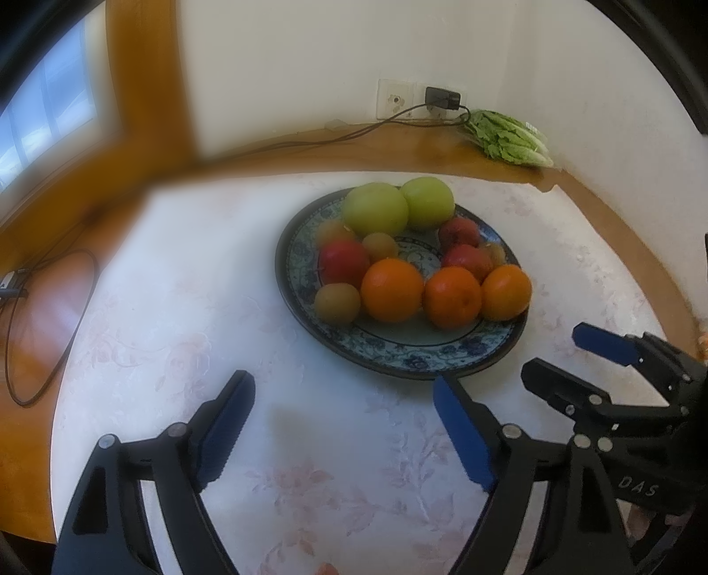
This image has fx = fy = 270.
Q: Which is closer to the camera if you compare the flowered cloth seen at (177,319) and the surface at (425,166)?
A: The flowered cloth seen at (177,319).
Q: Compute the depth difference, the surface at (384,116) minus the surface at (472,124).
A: 5.8 centimeters.
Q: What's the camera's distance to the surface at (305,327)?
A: 13.3 centimeters.
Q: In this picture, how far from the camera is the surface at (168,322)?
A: 15.2 centimeters.
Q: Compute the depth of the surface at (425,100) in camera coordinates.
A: 43.0 centimeters.
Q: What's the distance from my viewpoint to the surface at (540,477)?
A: 5.1 centimeters.
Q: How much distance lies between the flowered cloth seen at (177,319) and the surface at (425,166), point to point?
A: 33.5 centimeters.
